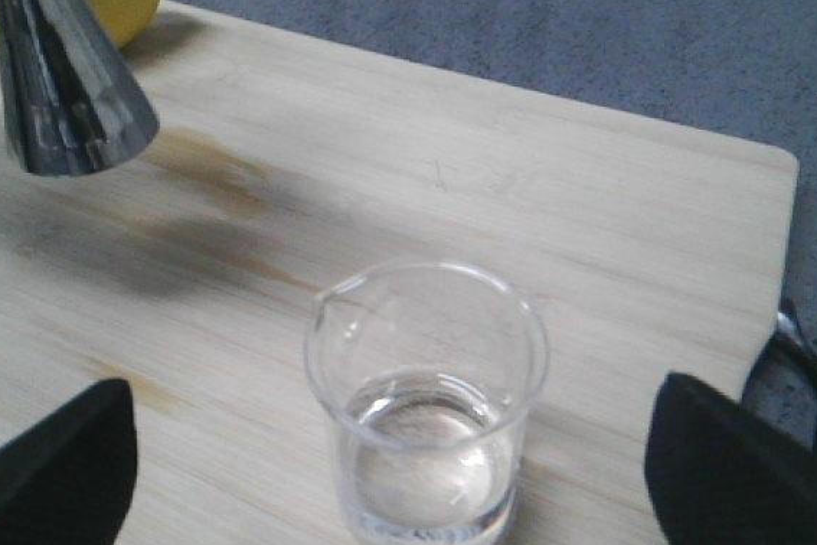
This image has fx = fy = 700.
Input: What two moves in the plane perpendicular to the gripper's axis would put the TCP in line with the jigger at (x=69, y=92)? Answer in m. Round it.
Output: 0.09 metres left; 0.04 metres up
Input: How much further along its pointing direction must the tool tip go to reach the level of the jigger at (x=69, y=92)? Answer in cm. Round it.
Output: approximately 9 centimetres
